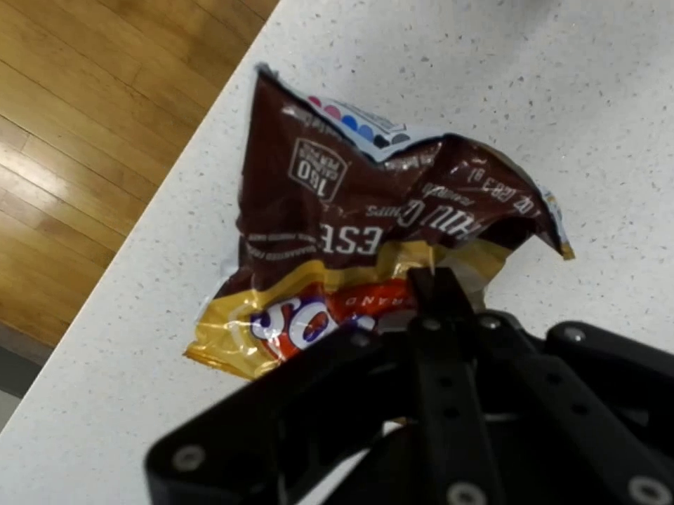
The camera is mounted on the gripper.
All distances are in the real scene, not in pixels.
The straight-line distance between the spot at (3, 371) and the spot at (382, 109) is 152.6 cm.
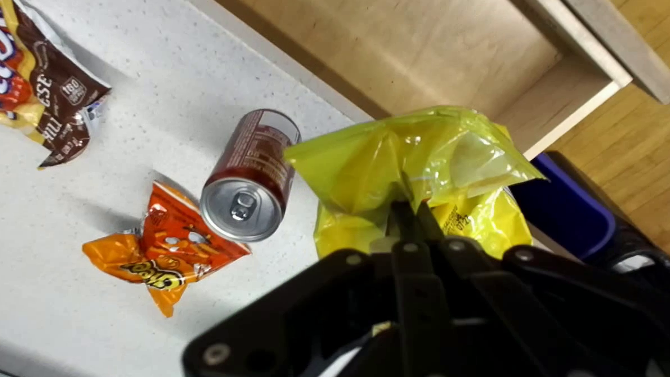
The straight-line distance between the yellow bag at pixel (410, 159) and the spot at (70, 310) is 52.4 cm.
